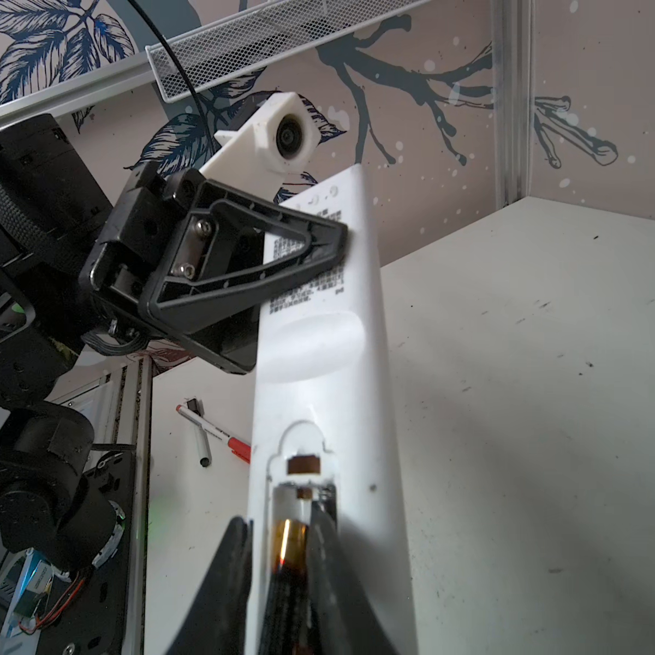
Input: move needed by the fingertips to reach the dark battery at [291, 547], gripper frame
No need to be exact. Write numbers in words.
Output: right four millimetres / down seven millimetres / forward zero millimetres
